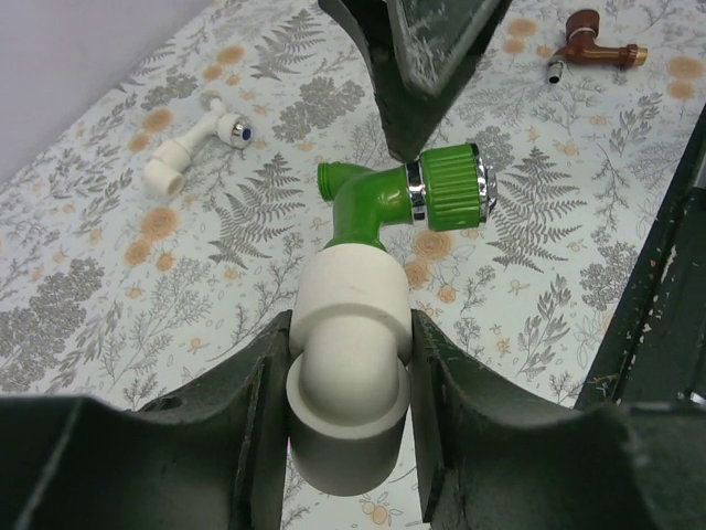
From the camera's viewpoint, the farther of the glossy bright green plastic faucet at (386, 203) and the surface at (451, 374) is the glossy bright green plastic faucet at (386, 203).
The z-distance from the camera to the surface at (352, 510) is 0.344 m.
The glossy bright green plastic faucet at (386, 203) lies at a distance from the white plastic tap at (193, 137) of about 0.420 m.
